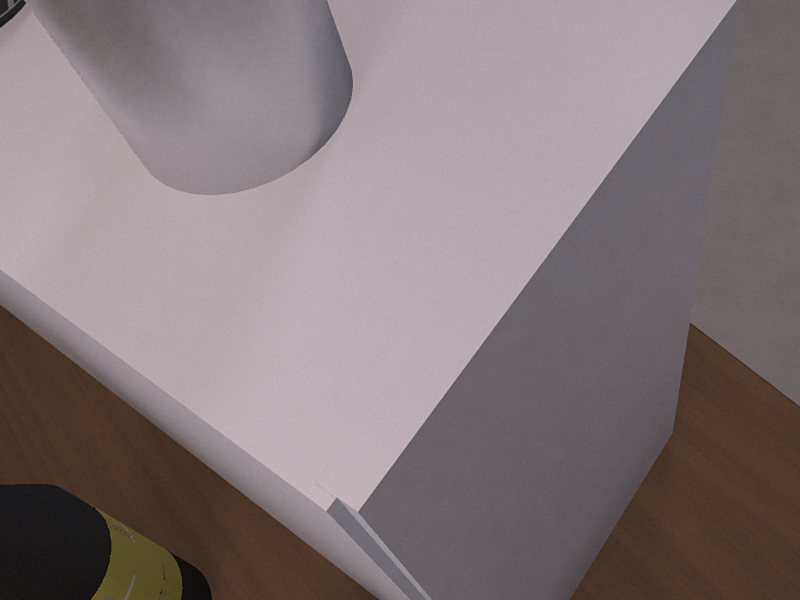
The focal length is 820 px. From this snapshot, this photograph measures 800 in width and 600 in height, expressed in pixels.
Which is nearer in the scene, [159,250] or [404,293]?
[404,293]

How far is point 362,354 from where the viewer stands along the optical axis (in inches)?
7.29

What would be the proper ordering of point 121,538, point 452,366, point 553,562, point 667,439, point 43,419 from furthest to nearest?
point 43,419 → point 667,439 → point 121,538 → point 553,562 → point 452,366

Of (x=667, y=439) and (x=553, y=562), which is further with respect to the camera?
(x=667, y=439)

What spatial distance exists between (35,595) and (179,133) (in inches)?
9.37

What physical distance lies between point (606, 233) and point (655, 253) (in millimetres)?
56

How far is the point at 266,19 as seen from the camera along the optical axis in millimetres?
186

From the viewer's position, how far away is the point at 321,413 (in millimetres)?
180

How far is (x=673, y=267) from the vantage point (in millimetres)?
292

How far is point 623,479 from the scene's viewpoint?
0.403 metres

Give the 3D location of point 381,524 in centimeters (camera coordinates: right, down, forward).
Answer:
(-0.4, 4.9, 17.8)

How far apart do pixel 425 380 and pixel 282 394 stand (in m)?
0.033

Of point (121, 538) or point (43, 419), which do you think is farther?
point (43, 419)

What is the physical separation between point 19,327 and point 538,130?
52.3cm

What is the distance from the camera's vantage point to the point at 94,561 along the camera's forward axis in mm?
365

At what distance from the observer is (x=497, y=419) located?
0.210 meters

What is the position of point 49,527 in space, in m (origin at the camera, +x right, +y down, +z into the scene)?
(-0.148, 0.096, 0.346)

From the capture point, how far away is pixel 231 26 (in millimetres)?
181

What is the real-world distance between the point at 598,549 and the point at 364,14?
312 millimetres

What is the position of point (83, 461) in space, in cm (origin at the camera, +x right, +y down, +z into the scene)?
(-20.9, 10.7, 54.3)

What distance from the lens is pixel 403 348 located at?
18.4cm

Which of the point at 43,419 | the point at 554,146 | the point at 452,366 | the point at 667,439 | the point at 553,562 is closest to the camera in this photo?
the point at 452,366

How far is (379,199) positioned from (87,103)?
0.355 feet
